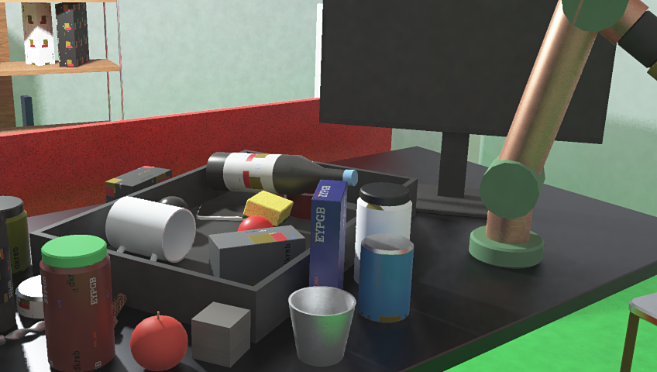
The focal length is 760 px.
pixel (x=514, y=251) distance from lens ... 1.25 m.
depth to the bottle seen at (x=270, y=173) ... 1.41 m.
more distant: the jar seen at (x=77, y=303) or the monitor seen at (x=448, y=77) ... The monitor.
